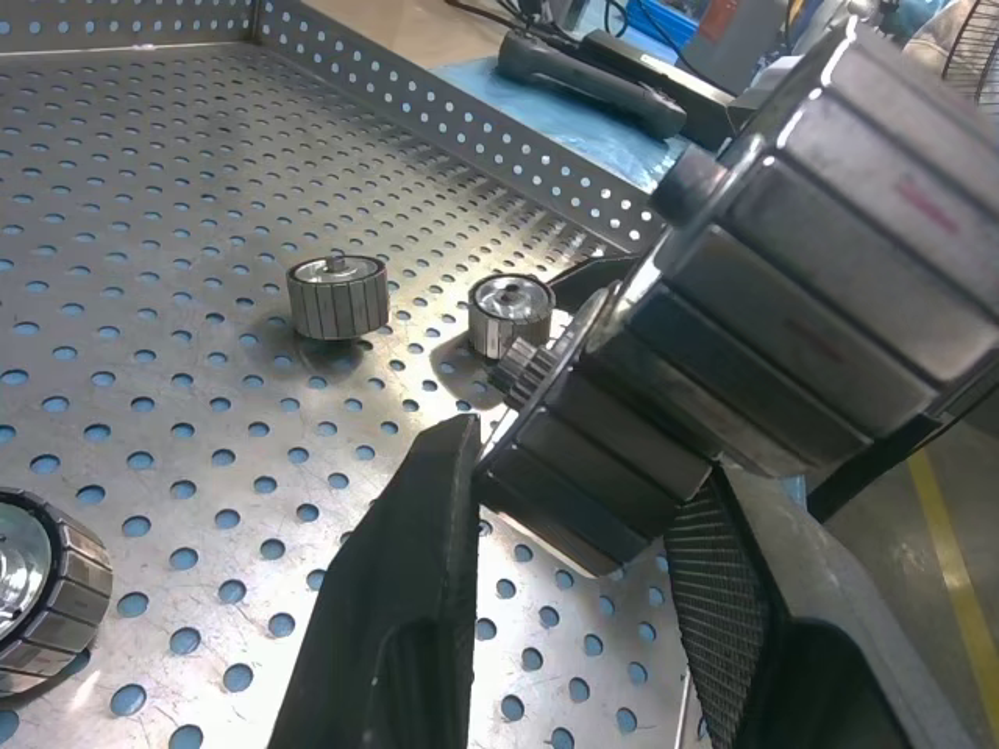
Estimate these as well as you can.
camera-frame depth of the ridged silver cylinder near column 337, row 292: 20.4 cm.
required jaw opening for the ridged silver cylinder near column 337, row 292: 3.3 cm.
